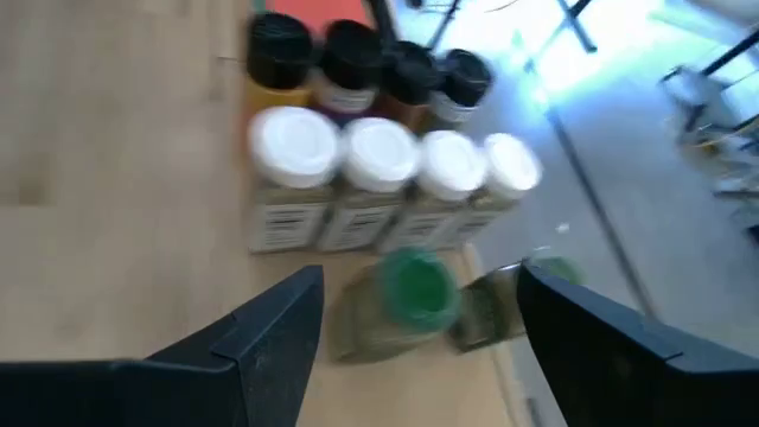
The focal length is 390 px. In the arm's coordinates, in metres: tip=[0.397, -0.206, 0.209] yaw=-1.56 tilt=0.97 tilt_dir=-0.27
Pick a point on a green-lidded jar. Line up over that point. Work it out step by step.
Green-lidded jar: at (396, 307)
Going straight down, the gripper lands at: (287, 386)
Error right in the image ≈ 0.023 m
Error up in the image ≈ 0.018 m
Image right, in the arm's axes = (cos(yaw), sin(yaw)) = (cos(-1.56), sin(-1.56)) = (0.011, -1.000)
Image up, in the arm's axes = (-sin(yaw), cos(yaw)) = (1.000, 0.011)
Move = error right * image right + error up * image up = 0.023 * (0.011, -1.000) + 0.018 * (1.000, 0.011) = (0.018, -0.023) m
New position = tip + move = (0.397, -0.206) + (0.018, -0.023) = (0.415, -0.229) m
Distance to move = sqrt(0.018^2 + (-0.023)^2) = 0.029 m
Lined up already (within 0.02 m)? 0.029 >= 0.02, so no
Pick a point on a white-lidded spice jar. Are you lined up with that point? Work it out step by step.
White-lidded spice jar: at (452, 167)
Going straight down, the gripper lands at: (287, 386)
Error right in the image ≈ 0.055 m
Error up in the image ≈ 0.103 m
Image right, in the arm's axes = (cos(yaw), sin(yaw)) = (cos(-1.56), sin(-1.56)) = (0.011, -1.000)
Image up, in the arm's axes = (-sin(yaw), cos(yaw)) = (1.000, 0.011)
Move = error right * image right + error up * image up = 0.055 * (0.011, -1.000) + 0.103 * (1.000, 0.011) = (0.104, -0.054) m
New position = tip + move = (0.397, -0.206) + (0.104, -0.054) = (0.501, -0.260) m
Distance to move = sqrt(0.104^2 + (-0.054)^2) = 0.117 m
Lined up (within 0.02 m)? 0.117 >= 0.02, so no
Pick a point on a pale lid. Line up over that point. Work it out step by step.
Pale lid: at (293, 140)
Going straight down, the gripper lands at: (287, 386)
Error right in the image ≈ -0.037 m
Error up in the image ≈ 0.095 m
Image right, in the arm's axes = (cos(yaw), sin(yaw)) = (cos(-1.56), sin(-1.56)) = (0.011, -1.000)
Image up, in the arm's axes = (-sin(yaw), cos(yaw)) = (1.000, 0.011)
Move = error right * image right + error up * image up = -0.037 * (0.011, -1.000) + 0.095 * (1.000, 0.011) = (0.095, 0.038) m
New position = tip + move = (0.397, -0.206) + (0.095, 0.038) = (0.492, -0.168) m
Distance to move = sqrt(0.095^2 + 0.038^2) = 0.102 m
Lined up already (within 0.02 m)? 0.102 >= 0.02, so no
